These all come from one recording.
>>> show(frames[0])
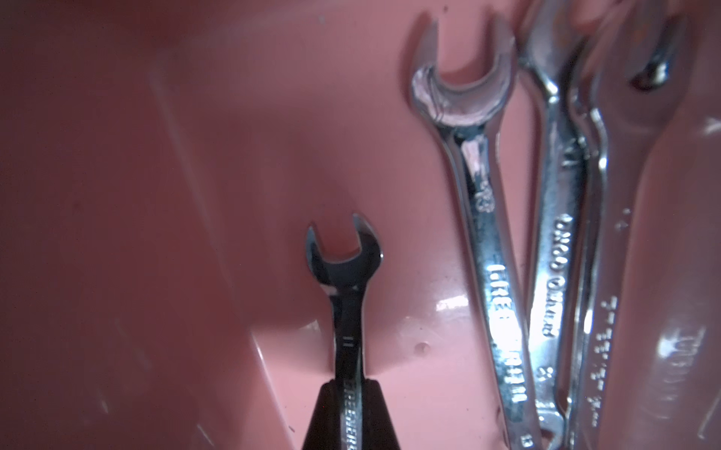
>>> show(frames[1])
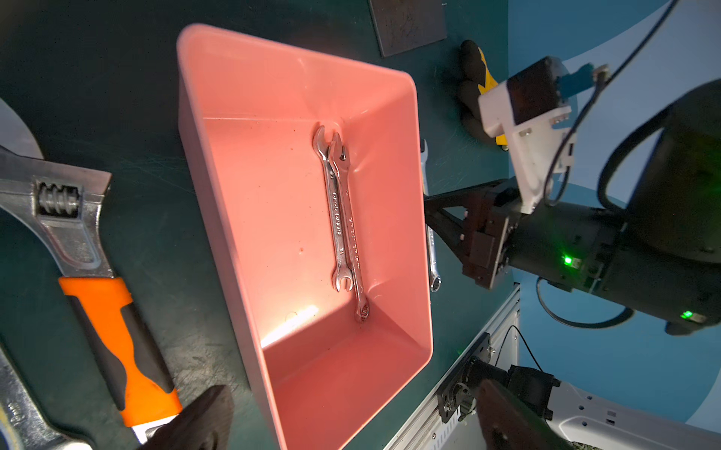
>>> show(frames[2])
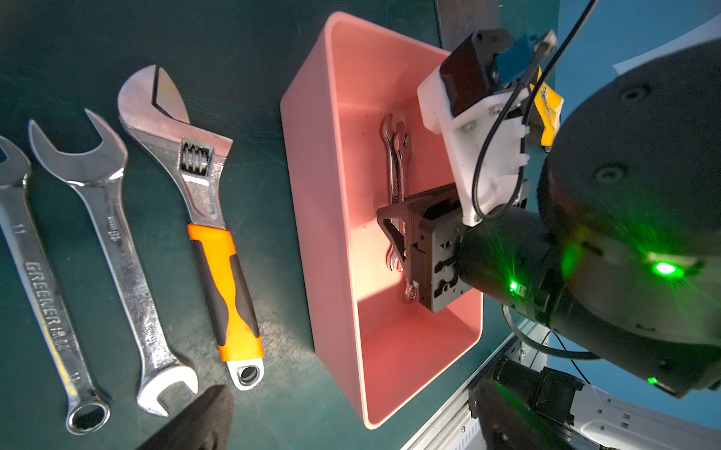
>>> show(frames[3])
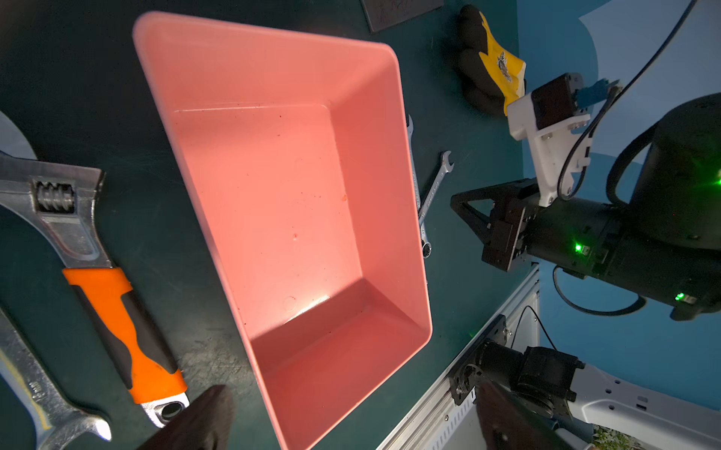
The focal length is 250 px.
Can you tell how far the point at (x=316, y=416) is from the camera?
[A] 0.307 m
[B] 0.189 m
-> B
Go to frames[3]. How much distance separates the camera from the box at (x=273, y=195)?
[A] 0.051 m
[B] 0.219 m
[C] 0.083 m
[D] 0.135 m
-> B
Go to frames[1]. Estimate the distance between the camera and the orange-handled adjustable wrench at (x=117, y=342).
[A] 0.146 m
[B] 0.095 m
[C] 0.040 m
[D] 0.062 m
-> A
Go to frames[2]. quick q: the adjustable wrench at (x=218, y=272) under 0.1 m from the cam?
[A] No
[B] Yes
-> A
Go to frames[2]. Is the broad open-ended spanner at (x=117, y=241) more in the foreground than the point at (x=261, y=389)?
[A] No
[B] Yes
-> B
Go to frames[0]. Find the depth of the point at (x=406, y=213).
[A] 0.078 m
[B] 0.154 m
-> A
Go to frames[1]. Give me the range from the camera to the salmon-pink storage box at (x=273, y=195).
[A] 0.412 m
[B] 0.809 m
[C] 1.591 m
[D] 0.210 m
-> D
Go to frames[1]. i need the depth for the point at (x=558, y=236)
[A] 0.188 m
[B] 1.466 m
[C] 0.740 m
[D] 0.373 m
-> A
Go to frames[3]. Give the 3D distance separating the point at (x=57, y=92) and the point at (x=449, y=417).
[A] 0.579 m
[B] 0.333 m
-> A
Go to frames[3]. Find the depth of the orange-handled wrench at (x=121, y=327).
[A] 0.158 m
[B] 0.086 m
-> A
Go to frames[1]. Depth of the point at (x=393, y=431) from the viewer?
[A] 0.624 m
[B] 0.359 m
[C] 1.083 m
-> B
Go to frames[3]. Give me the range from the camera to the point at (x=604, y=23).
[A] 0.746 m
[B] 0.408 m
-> B
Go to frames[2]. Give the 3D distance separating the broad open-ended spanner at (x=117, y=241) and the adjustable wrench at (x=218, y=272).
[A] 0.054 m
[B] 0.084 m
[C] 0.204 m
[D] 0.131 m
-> A
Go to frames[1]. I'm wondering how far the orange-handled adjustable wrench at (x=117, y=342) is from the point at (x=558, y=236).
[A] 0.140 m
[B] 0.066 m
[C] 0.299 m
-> C
